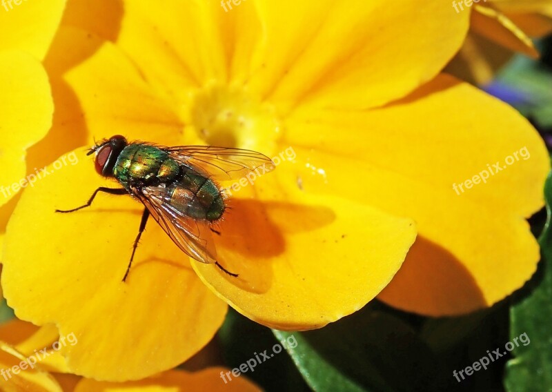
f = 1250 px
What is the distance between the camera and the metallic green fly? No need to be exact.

9 centimetres

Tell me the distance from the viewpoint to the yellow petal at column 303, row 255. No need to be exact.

9 centimetres

